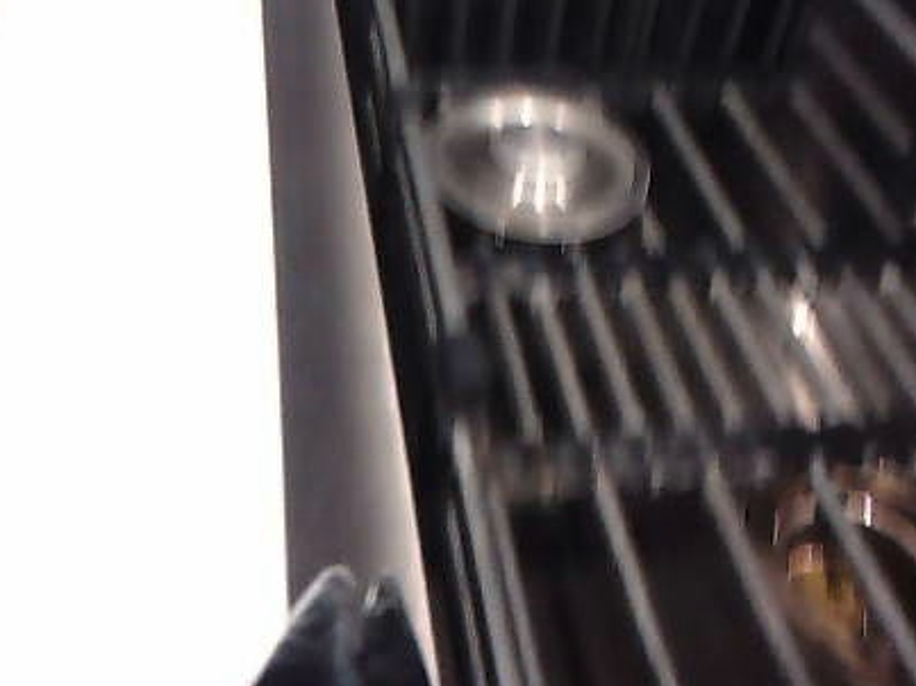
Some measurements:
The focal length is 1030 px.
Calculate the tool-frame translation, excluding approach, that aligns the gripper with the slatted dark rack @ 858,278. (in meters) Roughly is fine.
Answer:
right: 0.15m, down: 0.12m
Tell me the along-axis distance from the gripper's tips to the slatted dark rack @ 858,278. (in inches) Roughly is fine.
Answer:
10in
